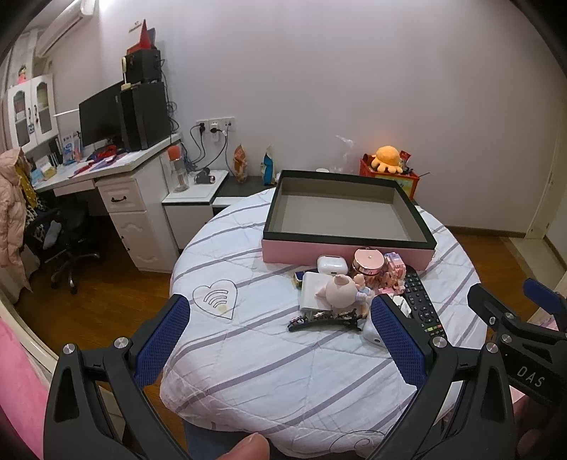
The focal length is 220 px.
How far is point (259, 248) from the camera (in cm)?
37.3
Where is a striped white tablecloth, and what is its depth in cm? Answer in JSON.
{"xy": [248, 354], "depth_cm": 22.5}
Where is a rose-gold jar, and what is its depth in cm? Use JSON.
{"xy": [369, 264], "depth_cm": 27.8}
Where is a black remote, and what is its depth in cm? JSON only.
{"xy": [422, 304], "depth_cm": 25.2}
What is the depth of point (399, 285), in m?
0.266
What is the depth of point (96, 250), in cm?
133.1
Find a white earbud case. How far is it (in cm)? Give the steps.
Position in the image: (331, 264)
Edge pixels: (316, 264), (347, 266)
Apparent size = sqrt((347 - 316)^2 + (266 - 264)^2) = 31 px
Physical size: about 4.4 cm
Distance = focal length * physical size / apparent size = 220 * 4.4 / 31 = 31.2 cm
